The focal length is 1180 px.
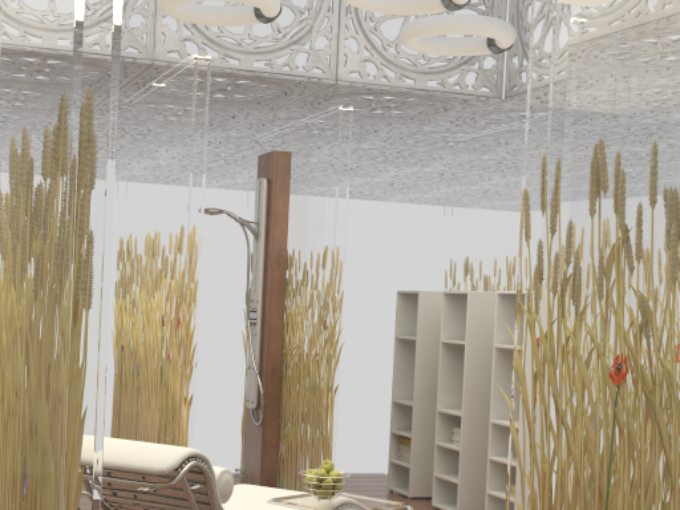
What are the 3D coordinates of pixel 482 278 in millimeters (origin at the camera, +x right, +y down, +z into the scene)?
(979, 166, 8277)

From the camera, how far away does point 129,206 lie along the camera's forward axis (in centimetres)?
737

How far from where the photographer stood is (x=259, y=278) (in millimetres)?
8268

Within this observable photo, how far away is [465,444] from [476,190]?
1.85 metres

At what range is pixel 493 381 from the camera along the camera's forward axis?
7367 mm

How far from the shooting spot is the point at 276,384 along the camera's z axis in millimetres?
8211

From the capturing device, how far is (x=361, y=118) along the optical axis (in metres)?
9.22

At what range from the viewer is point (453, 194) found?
8.76 metres

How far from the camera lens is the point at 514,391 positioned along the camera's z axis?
305 cm

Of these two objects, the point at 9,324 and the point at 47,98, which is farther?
the point at 9,324

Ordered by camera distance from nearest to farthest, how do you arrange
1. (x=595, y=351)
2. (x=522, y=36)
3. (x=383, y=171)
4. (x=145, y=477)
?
1. (x=595, y=351)
2. (x=145, y=477)
3. (x=522, y=36)
4. (x=383, y=171)

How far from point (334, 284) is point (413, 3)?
71.4 inches

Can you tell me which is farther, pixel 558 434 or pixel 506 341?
pixel 506 341

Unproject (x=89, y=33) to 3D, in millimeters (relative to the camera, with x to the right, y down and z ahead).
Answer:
(-509, -449, 2391)

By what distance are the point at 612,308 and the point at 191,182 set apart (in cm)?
369

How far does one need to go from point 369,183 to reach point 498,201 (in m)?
5.75

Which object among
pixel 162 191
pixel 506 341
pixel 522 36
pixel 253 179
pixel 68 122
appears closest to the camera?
pixel 68 122

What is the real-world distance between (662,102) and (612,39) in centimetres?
25

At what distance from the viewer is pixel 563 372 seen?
112 inches

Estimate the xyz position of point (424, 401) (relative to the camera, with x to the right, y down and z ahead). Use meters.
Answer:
(0.59, 1.04, 8.36)

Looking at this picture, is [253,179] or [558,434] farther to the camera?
[253,179]

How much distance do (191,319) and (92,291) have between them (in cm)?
397

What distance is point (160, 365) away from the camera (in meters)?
6.44
